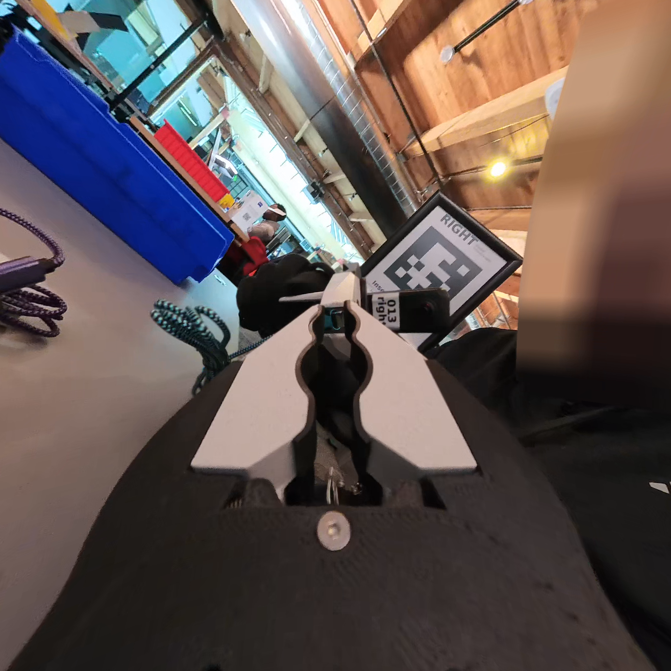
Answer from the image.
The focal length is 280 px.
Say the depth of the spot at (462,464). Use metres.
0.063 metres
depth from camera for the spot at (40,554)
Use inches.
4.3 inches
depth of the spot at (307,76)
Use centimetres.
352.8 centimetres
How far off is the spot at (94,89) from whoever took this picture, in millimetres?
3199 millimetres
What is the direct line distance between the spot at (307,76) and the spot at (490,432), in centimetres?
478.0 centimetres
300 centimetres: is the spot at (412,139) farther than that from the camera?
Yes
